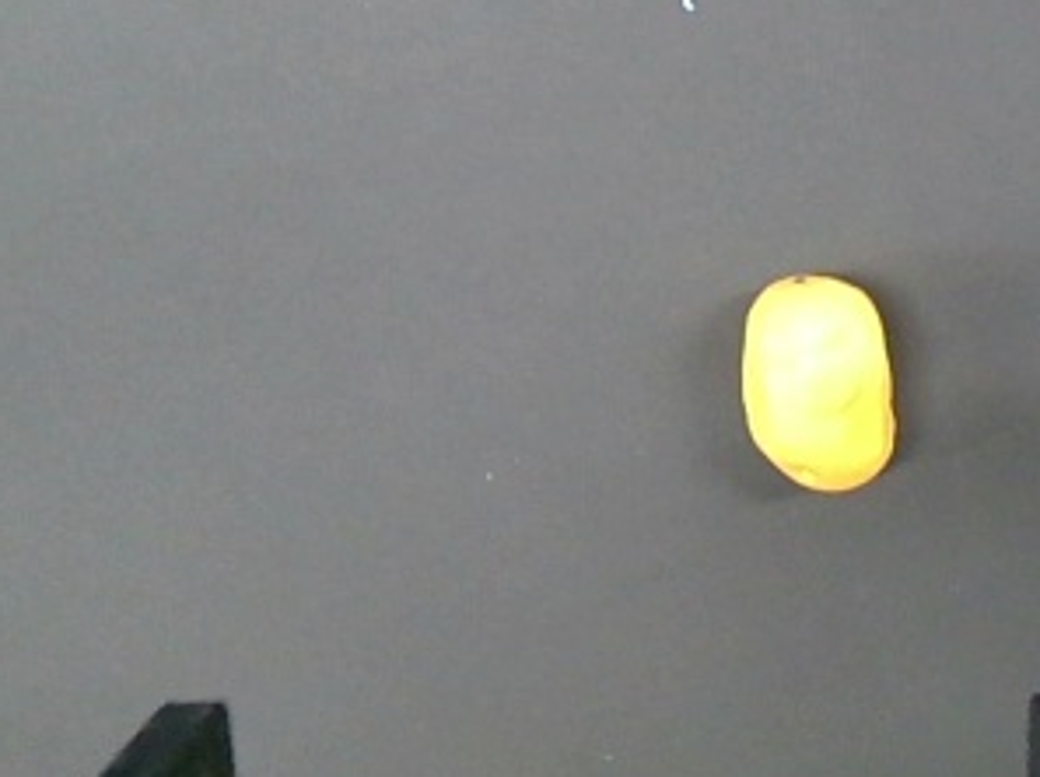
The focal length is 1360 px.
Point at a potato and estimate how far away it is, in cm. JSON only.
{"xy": [824, 383], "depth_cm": 52.4}
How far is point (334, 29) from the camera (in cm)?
55.0
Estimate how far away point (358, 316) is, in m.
0.573
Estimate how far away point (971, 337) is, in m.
0.580
